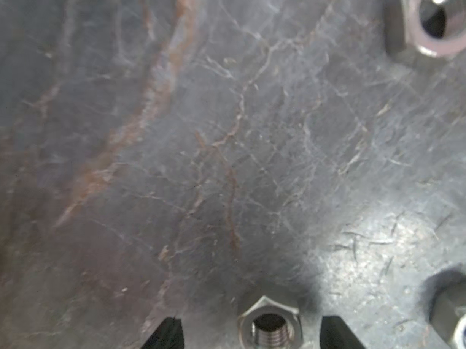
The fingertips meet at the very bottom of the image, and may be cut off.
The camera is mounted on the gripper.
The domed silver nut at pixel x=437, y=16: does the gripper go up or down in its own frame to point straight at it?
You'd move up.
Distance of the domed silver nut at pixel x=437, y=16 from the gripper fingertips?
That's about 120 millimeters.
